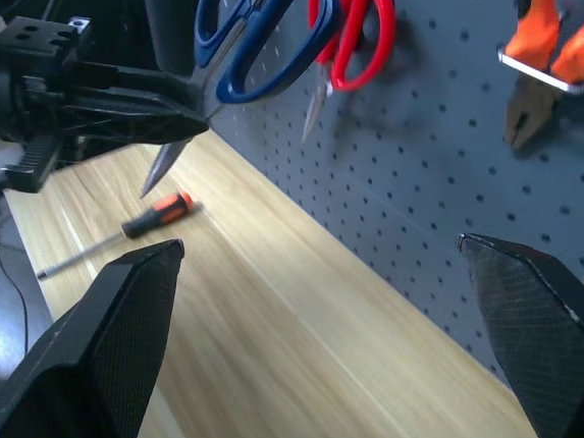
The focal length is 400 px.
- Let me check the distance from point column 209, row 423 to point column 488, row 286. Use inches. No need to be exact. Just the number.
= 11
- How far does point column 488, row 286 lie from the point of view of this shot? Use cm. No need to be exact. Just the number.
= 9
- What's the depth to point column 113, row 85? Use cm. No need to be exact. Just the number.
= 20
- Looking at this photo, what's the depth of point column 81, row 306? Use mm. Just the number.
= 69
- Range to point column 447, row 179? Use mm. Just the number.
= 293
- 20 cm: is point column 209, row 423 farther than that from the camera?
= Yes.
